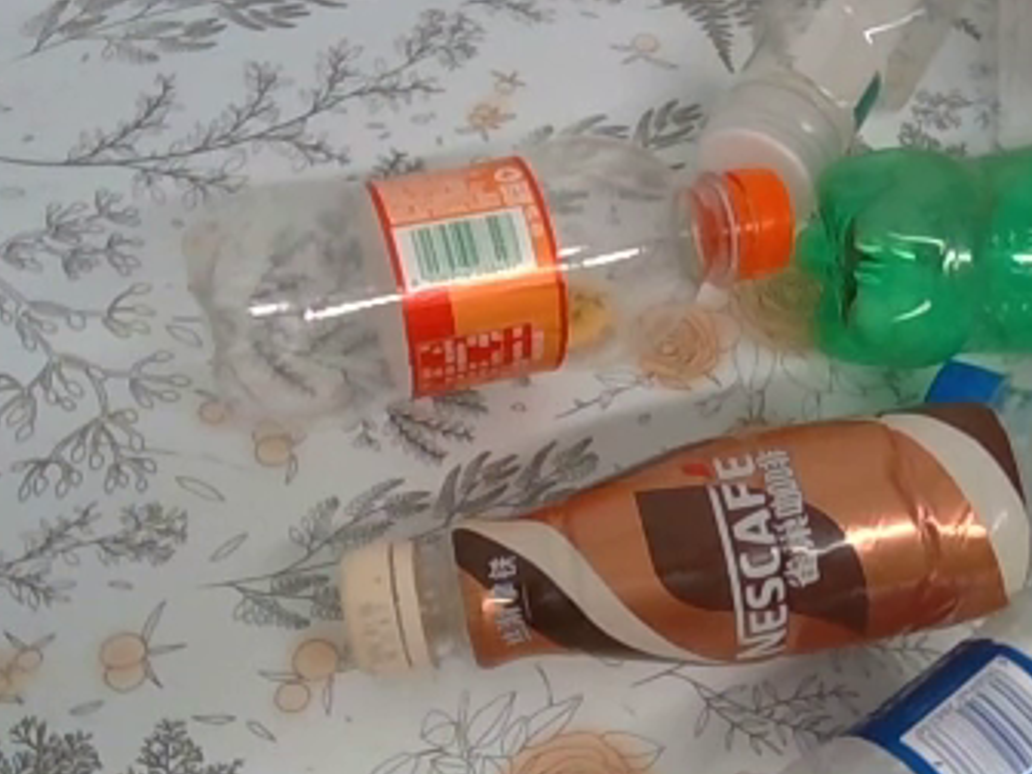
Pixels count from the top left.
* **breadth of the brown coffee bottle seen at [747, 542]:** 2 in
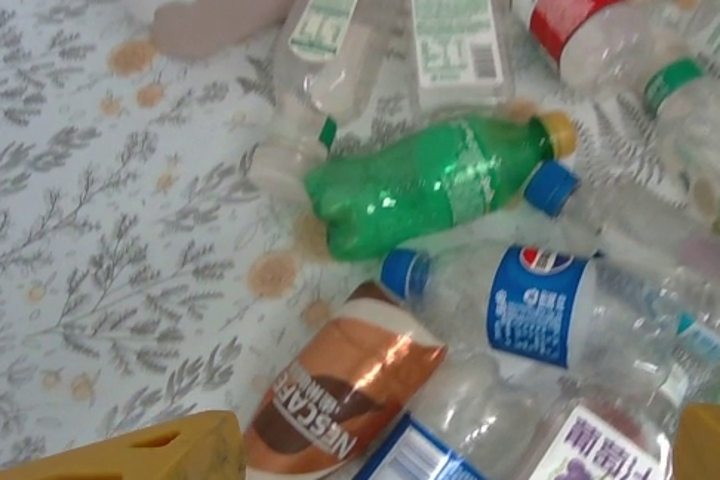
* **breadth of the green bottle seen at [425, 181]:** 2 in
